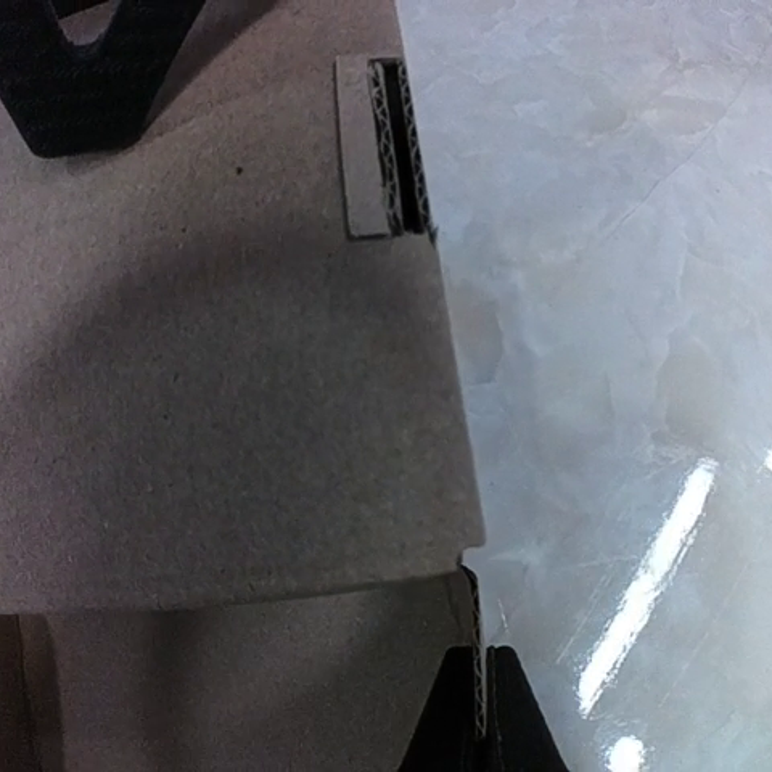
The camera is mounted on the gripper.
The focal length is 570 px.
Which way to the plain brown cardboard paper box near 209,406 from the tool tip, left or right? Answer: Left.
